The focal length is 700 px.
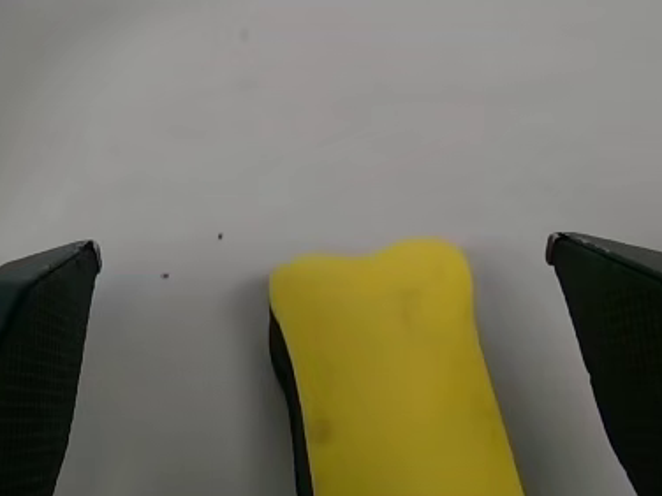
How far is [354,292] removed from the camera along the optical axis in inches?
4.58

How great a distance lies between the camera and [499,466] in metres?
0.103

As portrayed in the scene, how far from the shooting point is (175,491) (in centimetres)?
10.9

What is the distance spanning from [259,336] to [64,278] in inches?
1.82

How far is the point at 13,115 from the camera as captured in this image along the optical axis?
15.0 centimetres

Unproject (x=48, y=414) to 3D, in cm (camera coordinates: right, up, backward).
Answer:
(-3.2, -1.9, -7.8)

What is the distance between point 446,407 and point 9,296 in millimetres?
65

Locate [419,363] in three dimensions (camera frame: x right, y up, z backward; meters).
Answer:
(0.013, -0.018, -0.111)

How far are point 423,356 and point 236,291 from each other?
0.037 meters

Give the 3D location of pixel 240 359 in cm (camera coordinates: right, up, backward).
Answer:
(-1.6, -1.9, -12.2)

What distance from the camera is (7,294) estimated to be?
7.1cm

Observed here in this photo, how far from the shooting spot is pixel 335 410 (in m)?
0.105

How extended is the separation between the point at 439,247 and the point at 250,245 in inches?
1.41

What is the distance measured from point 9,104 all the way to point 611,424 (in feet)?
0.446

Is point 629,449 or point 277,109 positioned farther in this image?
point 277,109

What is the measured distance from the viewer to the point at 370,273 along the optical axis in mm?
119

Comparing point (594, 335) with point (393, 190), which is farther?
point (393, 190)

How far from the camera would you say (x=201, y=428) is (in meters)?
0.115

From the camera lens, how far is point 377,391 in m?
0.108
